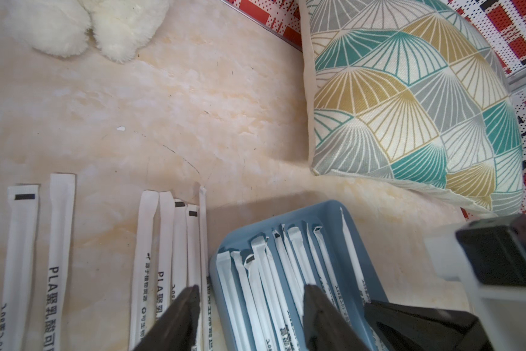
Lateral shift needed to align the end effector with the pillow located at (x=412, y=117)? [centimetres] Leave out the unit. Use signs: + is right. +18.0
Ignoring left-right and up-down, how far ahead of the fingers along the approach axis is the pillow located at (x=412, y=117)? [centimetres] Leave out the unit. 17.1
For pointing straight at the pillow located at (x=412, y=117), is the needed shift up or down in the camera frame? up
